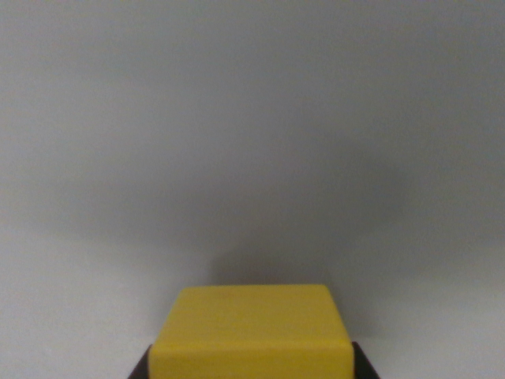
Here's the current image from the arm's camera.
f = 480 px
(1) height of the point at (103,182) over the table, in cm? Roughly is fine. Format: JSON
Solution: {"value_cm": 0}
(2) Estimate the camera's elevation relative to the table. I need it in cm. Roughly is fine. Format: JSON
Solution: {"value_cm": 15}
